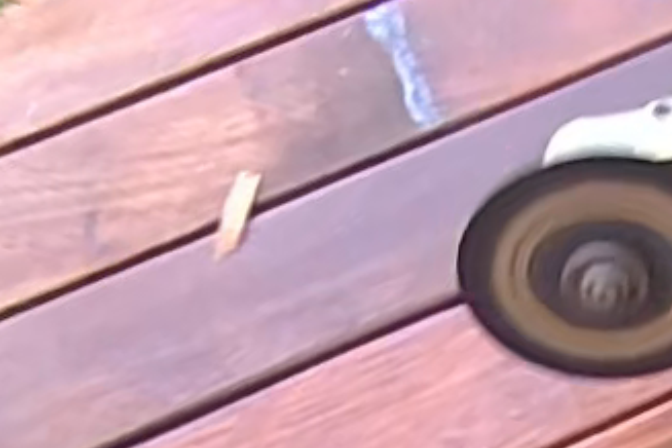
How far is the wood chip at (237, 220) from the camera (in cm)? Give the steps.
Edge pixels: (248, 170), (218, 259)
Physical size ≈ 5.2 cm
Size in the image = √((248 - 218)² + (259 - 170)²) = 94 px
Focal length ≈ 1150 px
Distance = focal length · physical size / size in the image = 1150 · 5.2 / 94 = 63.6 cm
